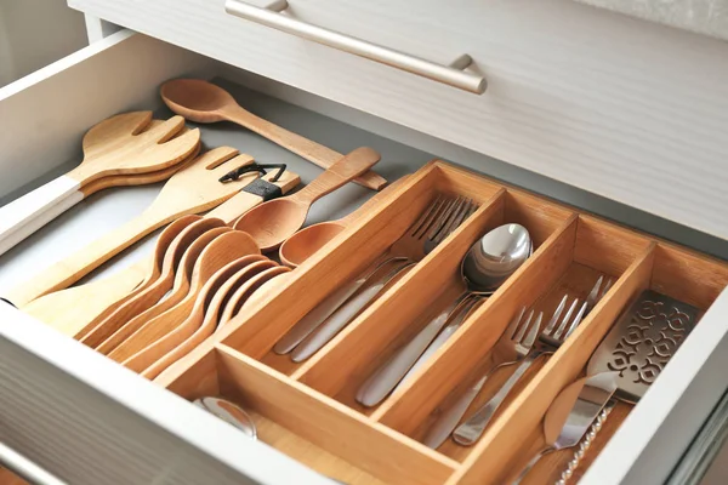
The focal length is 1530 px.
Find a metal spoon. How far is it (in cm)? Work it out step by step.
Position in the image: (478, 285)
Edges: (364, 404), (524, 229)
Apparent size = √((524 − 364)² + (404 − 229)²) = 237 px
Real size ≈ 19.4 cm
Distance from the camera = focal length × real size ÷ apparent size = 1530 × 19.4 ÷ 237 = 125.2 cm
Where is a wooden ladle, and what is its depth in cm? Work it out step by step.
Position in the image: (229, 110)
Edges: (164, 84), (385, 183)
Apparent size = √((385 − 164)² + (183 − 84)²) = 242 px
Real size ≈ 23.3 cm
Distance from the camera = focal length × real size ÷ apparent size = 1530 × 23.3 ÷ 242 = 147.3 cm
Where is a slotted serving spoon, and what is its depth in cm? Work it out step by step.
Position in the image: (154, 217)
Edges: (13, 302), (249, 157)
Apparent size = √((249 − 13)² + (302 − 157)²) = 277 px
Real size ≈ 24.0 cm
Distance from the camera = focal length × real size ÷ apparent size = 1530 × 24.0 ÷ 277 = 132.6 cm
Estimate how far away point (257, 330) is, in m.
1.179
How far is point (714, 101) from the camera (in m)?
1.084
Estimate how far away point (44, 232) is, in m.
1.322
